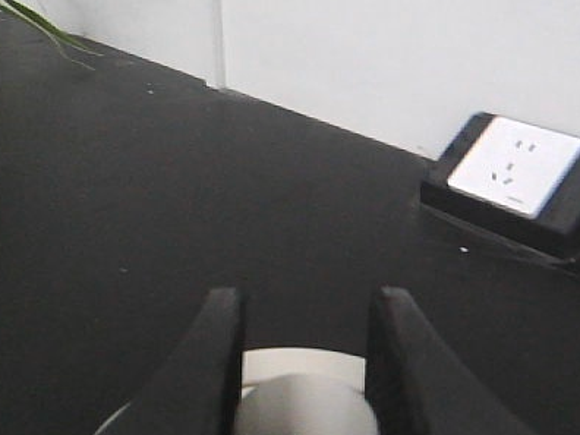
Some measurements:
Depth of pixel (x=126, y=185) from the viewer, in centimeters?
71.5 centimeters.
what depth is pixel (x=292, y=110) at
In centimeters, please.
89.2 centimeters.
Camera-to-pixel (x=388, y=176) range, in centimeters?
70.8 centimeters.
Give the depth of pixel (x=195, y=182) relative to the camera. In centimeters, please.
71.6 centimeters.
